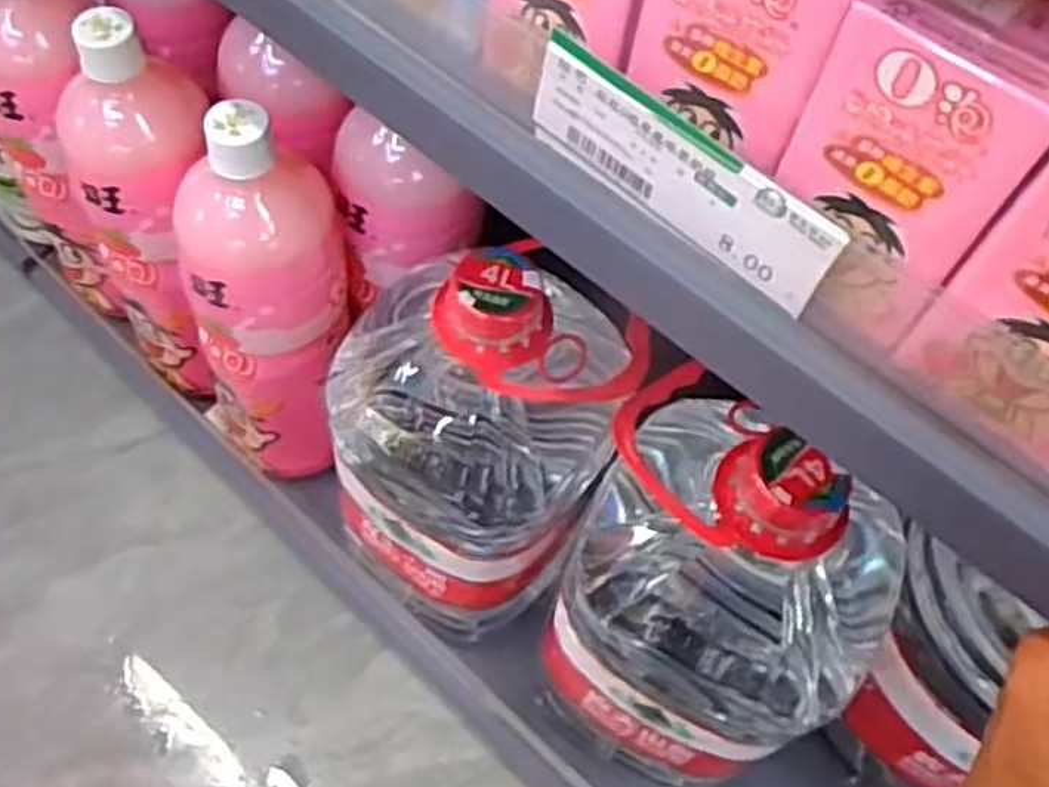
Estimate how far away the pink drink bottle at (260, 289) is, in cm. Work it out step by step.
Opposite edges: (241, 99), (292, 479)
True size ~ 22.3 cm
Size in the image = sqrt((292 - 241)**2 + (479 - 99)**2) = 383 px
Focal length ~ 970 px
Distance from the camera = focal length * true size / size in the image = 970 * 22.3 / 383 = 56.5 cm
